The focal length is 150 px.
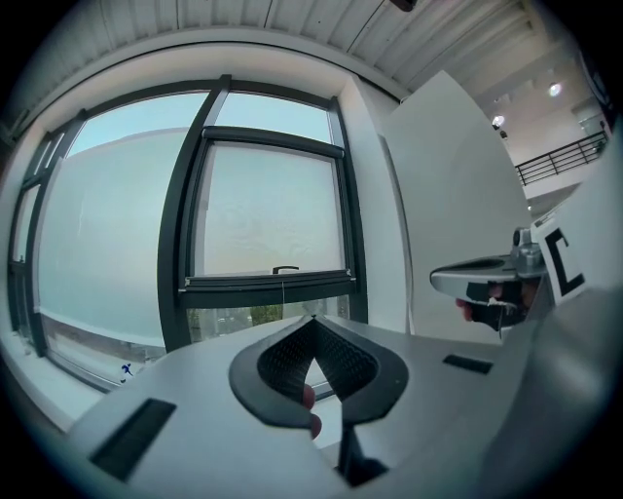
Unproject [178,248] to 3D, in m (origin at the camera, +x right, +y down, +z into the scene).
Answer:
(-0.555, 0.006, 0.490)

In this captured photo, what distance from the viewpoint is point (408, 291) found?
0.52m

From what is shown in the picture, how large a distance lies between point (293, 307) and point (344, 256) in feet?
1.28

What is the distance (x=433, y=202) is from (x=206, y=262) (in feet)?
3.12

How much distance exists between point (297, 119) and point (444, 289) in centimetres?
133.3

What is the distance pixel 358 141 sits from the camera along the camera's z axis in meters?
0.79

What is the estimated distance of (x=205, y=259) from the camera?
60.0cm

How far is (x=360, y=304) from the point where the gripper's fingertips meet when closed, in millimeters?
734

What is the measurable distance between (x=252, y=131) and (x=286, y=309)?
98.8cm

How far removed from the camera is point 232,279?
1.903 feet

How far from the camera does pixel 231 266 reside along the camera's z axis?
639mm

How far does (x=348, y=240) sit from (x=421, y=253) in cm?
38.7

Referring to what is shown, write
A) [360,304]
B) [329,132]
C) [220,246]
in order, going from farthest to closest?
[329,132] > [360,304] > [220,246]

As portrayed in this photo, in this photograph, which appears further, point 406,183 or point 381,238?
point 381,238

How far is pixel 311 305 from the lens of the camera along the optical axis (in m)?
0.77

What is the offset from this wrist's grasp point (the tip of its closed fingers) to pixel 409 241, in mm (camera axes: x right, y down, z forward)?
(373, -74, 406)

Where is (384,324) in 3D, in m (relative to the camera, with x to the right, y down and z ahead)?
(0.352, 0.374, 0.619)

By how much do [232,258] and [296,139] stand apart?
751 millimetres

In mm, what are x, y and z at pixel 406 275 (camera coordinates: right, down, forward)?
(383, 117, 533)

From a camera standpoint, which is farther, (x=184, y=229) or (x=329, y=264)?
(x=329, y=264)

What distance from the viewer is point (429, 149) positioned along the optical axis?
1.260 ft

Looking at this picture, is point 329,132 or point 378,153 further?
point 329,132

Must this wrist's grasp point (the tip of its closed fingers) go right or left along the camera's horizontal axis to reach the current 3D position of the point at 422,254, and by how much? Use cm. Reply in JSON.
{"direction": "right", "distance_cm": 38.7}

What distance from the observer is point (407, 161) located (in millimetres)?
488

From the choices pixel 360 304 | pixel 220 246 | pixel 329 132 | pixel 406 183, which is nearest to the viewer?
pixel 406 183

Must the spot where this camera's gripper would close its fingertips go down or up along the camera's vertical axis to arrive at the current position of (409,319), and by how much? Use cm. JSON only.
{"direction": "down", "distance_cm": 23.5}

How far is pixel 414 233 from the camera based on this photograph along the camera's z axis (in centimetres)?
48.8
